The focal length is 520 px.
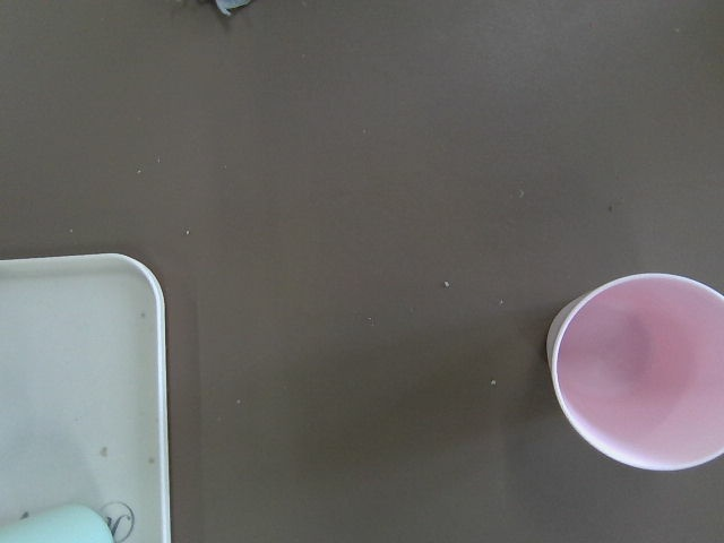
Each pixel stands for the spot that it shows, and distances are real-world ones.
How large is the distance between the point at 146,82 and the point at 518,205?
0.25m

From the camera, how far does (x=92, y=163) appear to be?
34.5 centimetres

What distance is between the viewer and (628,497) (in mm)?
278

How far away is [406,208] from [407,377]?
98 millimetres

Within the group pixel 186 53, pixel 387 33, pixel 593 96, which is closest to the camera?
pixel 593 96

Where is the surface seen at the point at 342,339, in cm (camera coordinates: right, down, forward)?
(-1.3, 4.2, 31.0)

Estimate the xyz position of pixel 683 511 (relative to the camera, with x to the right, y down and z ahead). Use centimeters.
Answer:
(16.8, 12.7, 27.3)

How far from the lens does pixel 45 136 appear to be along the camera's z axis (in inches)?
13.89

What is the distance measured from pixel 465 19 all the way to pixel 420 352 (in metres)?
0.19

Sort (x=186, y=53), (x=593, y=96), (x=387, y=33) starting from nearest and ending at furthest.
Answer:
(x=593, y=96) → (x=387, y=33) → (x=186, y=53)

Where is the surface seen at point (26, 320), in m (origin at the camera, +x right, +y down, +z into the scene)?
(-0.225, 0.034, 0.349)

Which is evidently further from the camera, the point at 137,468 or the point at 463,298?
the point at 137,468

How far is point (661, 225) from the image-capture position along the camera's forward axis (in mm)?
280

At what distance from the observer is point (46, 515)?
0.33 metres

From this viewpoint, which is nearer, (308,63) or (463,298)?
(463,298)

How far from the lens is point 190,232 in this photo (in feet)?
1.08

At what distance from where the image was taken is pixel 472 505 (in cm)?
29.3

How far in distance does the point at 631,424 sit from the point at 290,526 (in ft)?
0.65

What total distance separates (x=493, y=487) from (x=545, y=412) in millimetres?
51

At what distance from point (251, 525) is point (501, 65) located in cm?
30.9

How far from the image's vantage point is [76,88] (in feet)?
1.15

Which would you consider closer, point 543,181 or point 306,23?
point 543,181

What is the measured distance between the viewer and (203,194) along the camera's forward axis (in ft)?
1.08
